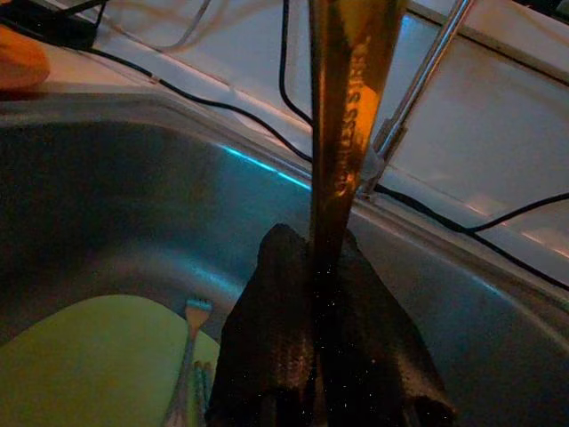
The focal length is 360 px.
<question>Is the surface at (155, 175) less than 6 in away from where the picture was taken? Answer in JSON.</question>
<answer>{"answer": false}</answer>
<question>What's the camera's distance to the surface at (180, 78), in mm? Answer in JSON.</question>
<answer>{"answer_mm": 461}</answer>
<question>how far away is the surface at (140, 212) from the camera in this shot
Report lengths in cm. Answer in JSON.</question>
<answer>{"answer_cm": 36.6}</answer>
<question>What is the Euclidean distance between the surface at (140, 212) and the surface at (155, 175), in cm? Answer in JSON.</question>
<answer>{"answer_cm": 4.2}</answer>
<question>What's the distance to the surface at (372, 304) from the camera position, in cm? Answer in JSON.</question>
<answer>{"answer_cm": 6.5}</answer>
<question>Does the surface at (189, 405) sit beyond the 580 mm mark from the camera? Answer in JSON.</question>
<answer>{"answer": false}</answer>
